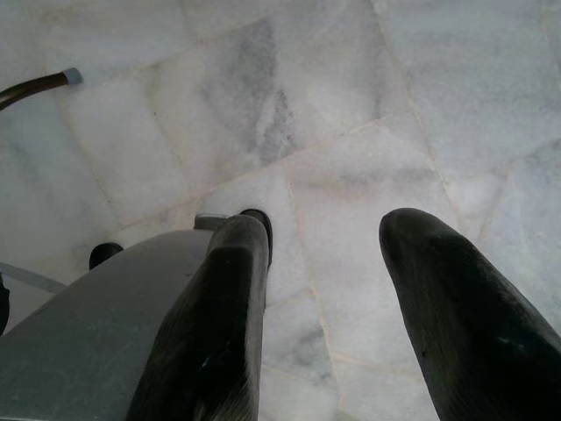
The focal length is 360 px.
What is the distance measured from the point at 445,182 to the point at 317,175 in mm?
221

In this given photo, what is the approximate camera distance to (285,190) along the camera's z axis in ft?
2.019

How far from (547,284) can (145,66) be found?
2.592 feet

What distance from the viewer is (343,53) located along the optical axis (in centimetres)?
60.2

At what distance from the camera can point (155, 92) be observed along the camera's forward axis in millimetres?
609

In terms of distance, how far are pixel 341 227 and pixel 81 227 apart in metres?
0.458

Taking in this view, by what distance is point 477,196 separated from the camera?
0.609 m

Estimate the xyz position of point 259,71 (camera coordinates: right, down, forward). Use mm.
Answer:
(-36, -232, 604)

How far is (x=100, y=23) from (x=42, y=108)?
177 millimetres

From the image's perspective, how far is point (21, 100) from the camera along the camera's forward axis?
23.96 inches

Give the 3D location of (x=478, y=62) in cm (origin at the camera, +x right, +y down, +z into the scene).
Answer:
(33.9, -24.8, 60.2)

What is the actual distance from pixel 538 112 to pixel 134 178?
70.7 cm

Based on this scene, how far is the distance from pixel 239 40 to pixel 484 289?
0.626 meters

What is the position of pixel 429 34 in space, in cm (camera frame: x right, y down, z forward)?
(25.4, -29.5, 60.0)

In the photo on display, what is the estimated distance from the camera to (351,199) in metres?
0.613

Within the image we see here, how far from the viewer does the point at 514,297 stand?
6.1 cm

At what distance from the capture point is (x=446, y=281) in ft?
0.216

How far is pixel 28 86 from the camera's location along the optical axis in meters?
0.576
